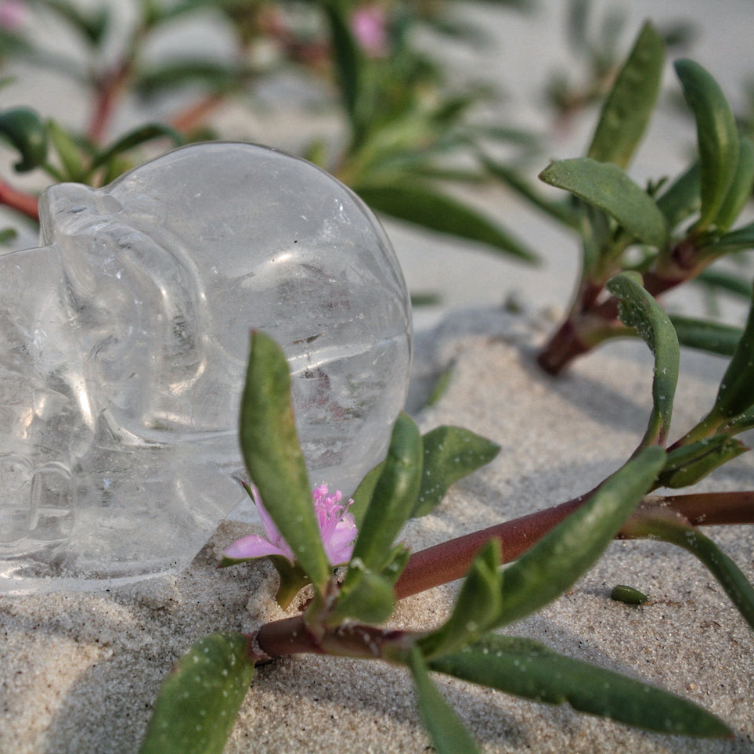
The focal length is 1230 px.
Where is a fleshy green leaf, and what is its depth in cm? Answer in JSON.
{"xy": [575, 686], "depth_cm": 10.8}
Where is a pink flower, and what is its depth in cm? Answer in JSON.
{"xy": [326, 524], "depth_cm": 12.3}
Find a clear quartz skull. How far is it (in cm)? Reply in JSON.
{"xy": [155, 367], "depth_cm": 12.3}
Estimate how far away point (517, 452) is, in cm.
16.6
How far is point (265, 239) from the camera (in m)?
0.123
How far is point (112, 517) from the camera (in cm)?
13.0
